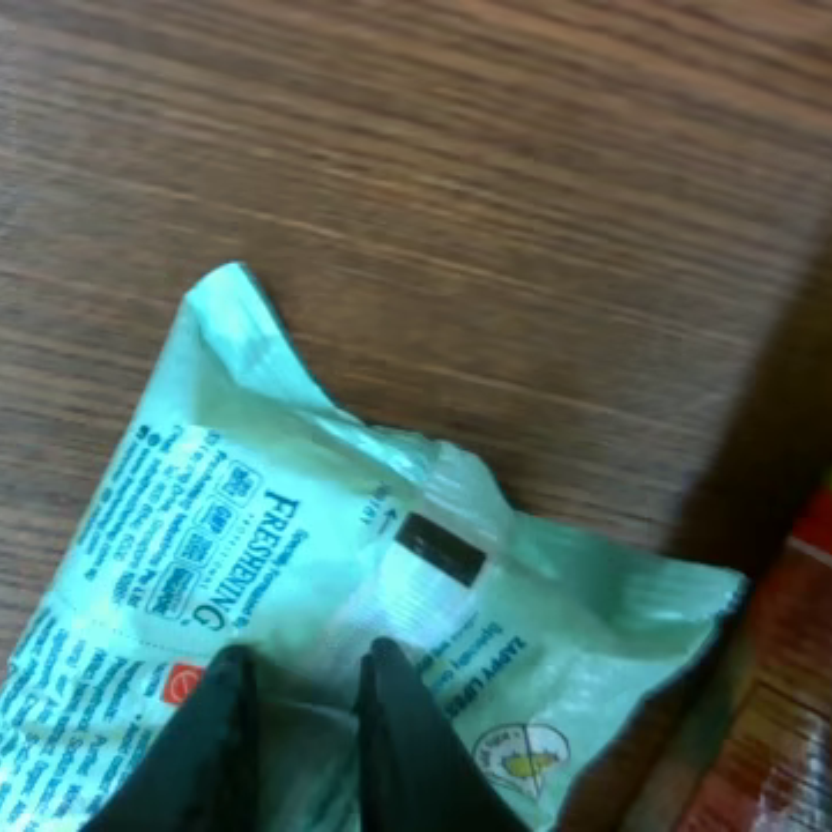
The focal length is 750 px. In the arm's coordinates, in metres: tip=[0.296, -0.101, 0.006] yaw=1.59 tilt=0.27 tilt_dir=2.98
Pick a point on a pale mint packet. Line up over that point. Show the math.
Pale mint packet: pixel (262, 498)
Where the gripper would land: (307, 682)
Error right in the image ≈ -0.006 m
Error up in the image ≈ 0.024 m
Image right, in the arm's axes = (cos(yaw), sin(yaw)) = (cos(1.59), sin(1.59)) = (-0.019, 1.000)
Image up, in the arm's axes = (-sin(yaw), cos(yaw)) = (-1.000, -0.019)
Move = error right × image right + error up × image up = -0.006 × (-0.019, 1.000) + 0.024 × (-1.000, -0.019) = (-0.024, -0.006) m
Target = tip + move = (0.296, -0.101) + (-0.024, -0.006) = (0.272, -0.107) m
Distance to move = √((-0.024)² + (-0.006)²) = 0.025 m
Lined up already (within 0.02 m)? 0.025 ≥ 0.02, so no
